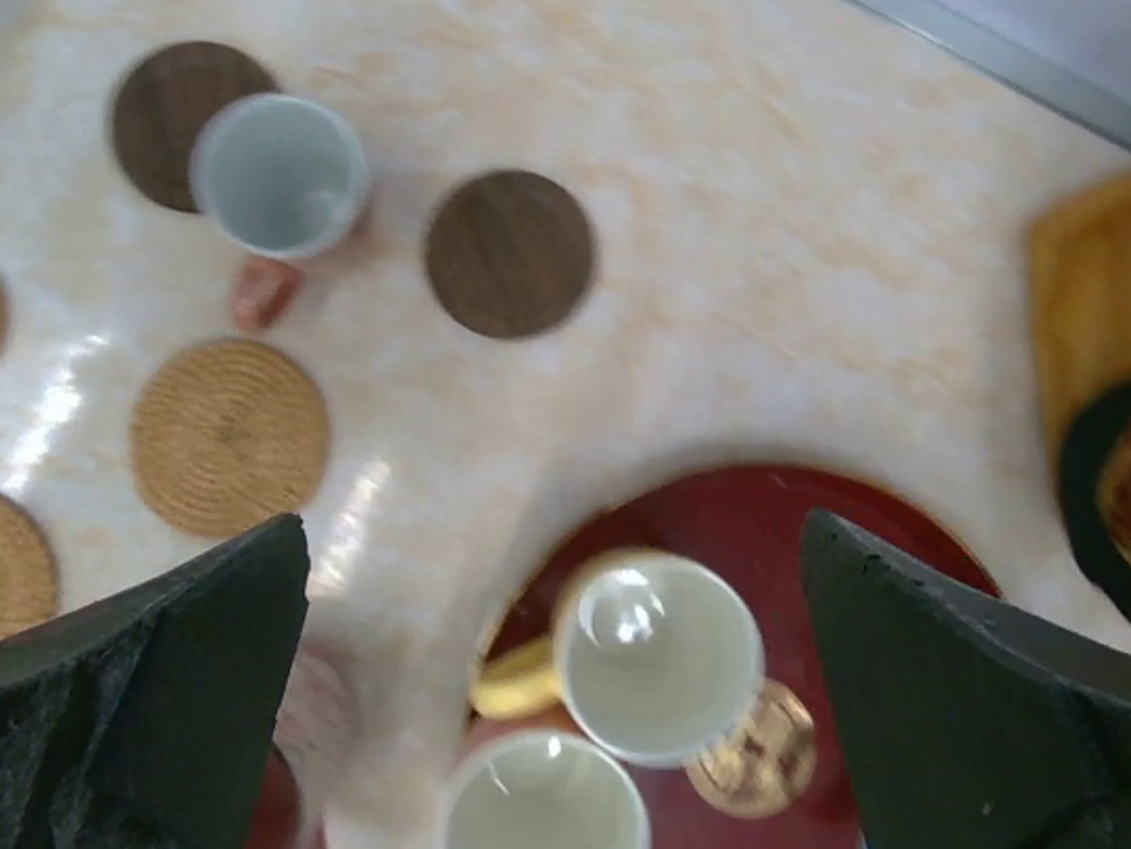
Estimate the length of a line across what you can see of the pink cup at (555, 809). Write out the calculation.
True size: about 8.0 cm
Endpoints: (441, 809), (645, 809)
Size in pixels = 645 - 441 = 204 px
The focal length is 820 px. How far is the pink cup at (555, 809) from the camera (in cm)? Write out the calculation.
Distance = focal length * true size / size in pixels = 820 * 8.0 / 204 = 32.2 cm
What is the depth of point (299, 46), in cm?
42.8
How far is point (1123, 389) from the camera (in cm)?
36.6
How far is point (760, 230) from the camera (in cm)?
44.6
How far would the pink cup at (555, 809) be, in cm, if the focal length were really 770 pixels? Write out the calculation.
Distance = focal length * true size / size in pixels = 770 * 8.0 / 204 = 30.2 cm
